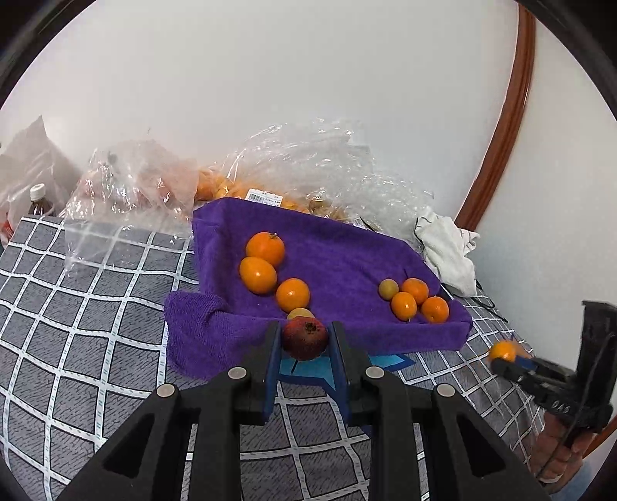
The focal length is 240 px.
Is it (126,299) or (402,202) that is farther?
(402,202)

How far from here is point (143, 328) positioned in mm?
148

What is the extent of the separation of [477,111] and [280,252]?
2.361ft

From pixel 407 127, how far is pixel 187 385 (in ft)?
1.997

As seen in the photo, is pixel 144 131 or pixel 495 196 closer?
pixel 144 131

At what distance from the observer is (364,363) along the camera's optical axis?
0.276 ft

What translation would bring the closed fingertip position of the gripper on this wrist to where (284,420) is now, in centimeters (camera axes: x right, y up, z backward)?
(-1.4, -7.0, -0.7)

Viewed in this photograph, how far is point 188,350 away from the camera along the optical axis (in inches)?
5.45

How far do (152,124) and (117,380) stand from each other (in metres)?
0.428

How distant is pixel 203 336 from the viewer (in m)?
0.136

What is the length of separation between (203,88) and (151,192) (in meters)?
0.239

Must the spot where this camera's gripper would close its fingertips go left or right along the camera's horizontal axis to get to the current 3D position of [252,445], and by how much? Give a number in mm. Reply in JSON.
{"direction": "left", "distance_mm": 33}

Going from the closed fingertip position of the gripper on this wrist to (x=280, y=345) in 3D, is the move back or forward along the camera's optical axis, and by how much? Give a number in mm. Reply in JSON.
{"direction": "back", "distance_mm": 22}

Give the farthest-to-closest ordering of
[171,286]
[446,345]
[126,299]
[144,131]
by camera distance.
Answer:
[144,131], [446,345], [171,286], [126,299]

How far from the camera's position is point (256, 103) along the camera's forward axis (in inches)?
13.91

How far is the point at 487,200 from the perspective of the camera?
57.4cm

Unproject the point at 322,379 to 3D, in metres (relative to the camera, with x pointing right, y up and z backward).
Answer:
(0.014, -0.091, -0.178)

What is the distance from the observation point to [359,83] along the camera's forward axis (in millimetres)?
368

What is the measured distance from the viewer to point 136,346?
0.439 ft

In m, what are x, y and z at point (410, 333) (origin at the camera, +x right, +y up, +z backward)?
(0.106, -0.066, -0.217)

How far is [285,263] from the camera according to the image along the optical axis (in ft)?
0.932

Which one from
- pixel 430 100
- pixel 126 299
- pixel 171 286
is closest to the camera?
pixel 126 299

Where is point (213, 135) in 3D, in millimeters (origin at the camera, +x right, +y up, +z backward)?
(-169, 243, -364)

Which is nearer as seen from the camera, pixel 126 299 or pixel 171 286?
pixel 126 299

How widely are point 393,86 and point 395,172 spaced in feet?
0.706

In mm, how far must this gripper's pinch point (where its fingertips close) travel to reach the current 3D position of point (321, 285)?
146

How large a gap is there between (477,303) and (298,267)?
0.430 m
